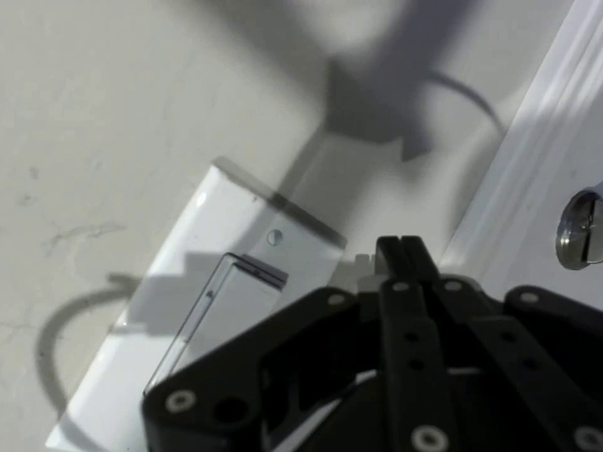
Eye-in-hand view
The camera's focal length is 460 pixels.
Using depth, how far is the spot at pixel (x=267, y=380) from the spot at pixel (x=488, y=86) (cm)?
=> 23.0 centimetres
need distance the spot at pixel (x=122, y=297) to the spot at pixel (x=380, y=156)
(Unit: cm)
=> 13.5 centimetres
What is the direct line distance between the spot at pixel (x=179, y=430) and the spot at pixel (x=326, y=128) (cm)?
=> 15.8 centimetres
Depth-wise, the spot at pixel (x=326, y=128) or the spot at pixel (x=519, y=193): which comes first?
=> the spot at pixel (x=326, y=128)
